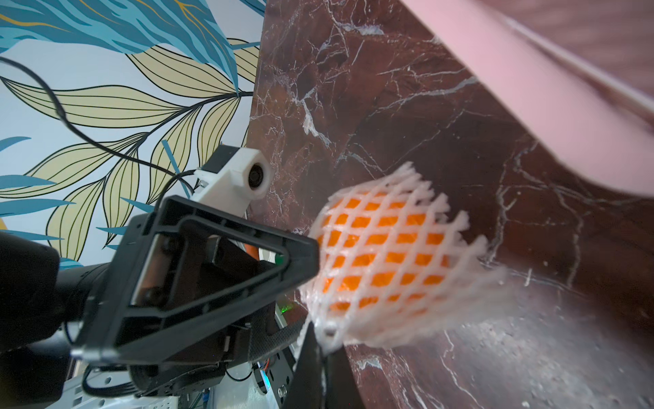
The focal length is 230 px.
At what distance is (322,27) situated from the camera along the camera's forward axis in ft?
0.876

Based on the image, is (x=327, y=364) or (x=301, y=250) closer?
(x=327, y=364)

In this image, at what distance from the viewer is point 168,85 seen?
0.431 meters

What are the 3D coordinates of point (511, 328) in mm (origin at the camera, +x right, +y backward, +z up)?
(103, -124, -63)

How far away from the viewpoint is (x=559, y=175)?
110 millimetres

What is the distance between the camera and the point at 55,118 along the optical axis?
370 mm

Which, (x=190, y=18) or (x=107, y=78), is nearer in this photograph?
(x=107, y=78)

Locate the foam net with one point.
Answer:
(382, 258)

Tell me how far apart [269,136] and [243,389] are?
446 millimetres

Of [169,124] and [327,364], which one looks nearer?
[327,364]

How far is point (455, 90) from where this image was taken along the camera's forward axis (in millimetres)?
148

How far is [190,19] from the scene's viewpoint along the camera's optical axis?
41.4 cm

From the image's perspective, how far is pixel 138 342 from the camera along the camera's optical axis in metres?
0.080

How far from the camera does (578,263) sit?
0.105 metres

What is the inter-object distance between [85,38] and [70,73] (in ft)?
0.183

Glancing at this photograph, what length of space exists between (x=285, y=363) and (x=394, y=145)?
289 millimetres

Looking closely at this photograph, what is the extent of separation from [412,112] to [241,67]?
44.2cm

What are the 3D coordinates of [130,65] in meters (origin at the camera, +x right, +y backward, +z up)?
(-0.327, -0.394, 0.218)
